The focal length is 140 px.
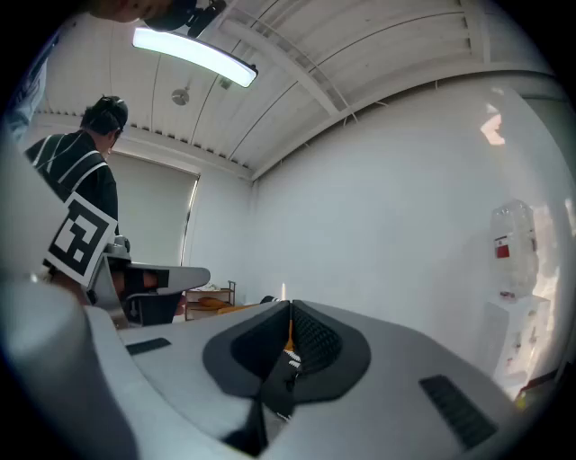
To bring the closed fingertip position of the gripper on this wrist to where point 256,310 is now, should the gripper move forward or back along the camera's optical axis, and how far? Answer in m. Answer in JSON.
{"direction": "back", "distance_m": 0.021}

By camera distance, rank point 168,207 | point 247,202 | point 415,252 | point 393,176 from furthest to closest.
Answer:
point 247,202, point 168,207, point 393,176, point 415,252

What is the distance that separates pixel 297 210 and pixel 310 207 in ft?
0.67

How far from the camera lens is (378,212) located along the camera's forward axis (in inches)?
40.45

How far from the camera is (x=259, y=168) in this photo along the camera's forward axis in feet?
8.15

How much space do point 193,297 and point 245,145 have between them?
2.58 meters

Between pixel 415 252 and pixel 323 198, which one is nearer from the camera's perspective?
pixel 415 252

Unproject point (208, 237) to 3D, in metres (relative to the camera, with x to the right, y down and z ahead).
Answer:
(-1.337, 0.111, 2.040)

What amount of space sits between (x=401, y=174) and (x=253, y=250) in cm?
227.9

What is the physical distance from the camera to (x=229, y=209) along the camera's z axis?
7.761ft

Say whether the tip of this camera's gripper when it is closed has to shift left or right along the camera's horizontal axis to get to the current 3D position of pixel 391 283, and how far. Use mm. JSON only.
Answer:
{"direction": "right", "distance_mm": 766}

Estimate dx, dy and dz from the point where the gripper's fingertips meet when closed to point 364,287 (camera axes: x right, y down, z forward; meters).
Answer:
(0.620, 0.413, 0.871)

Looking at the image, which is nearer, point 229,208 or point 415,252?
point 415,252

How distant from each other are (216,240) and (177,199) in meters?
0.99

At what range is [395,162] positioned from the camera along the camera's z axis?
0.95 meters

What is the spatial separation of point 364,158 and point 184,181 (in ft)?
9.13

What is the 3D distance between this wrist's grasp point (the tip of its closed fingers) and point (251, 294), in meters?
2.32

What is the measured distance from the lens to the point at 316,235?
1455 mm

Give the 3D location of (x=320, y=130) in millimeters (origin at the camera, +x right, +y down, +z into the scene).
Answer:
(413, -1332, 1538)

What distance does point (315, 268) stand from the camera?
1375 mm

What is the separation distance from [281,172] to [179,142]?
1915 mm

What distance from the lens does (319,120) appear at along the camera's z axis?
1548 mm

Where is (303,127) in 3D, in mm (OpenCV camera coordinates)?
(205, -1514, 1689)

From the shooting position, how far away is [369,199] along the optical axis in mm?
1102

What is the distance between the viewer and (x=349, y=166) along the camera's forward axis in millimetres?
1306

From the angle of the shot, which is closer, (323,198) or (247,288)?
(323,198)

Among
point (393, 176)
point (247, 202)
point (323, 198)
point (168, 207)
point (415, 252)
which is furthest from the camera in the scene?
point (247, 202)
